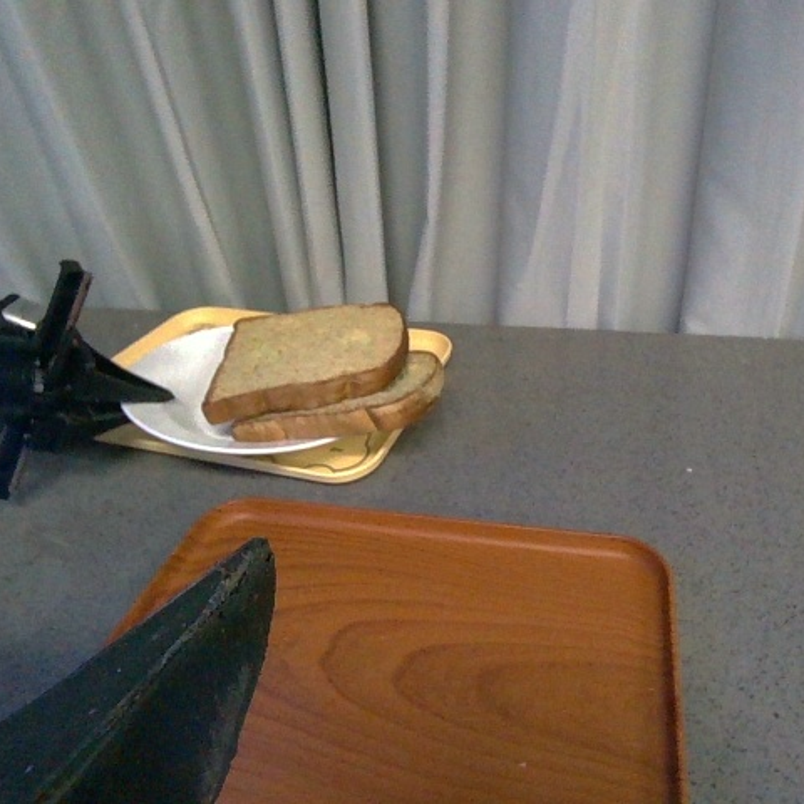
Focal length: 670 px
(1) Where is the slice at 322,355 left-right relative to the gripper fingers, and how far?
Solution: left 13.4 centimetres
(2) Still short of the slice at 322,355 after the jaws advance 65 centimetres straight ahead? Yes or no?
Solution: no
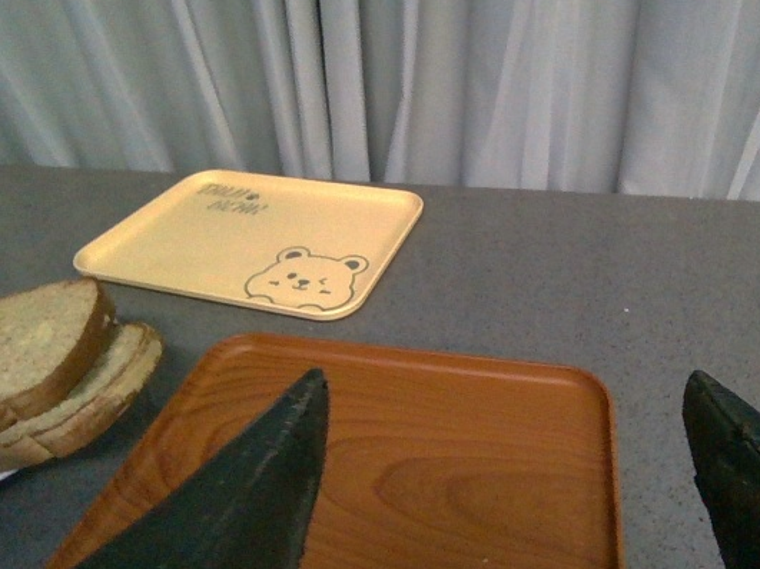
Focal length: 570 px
(3) Where is the slice at 55,323 left-right relative to the gripper fingers, and how far?
Solution: left 26.7 centimetres
(4) Still short of the slice at 55,323 after the jaws advance 8.7 centimetres straight ahead? Yes or no?
Solution: yes
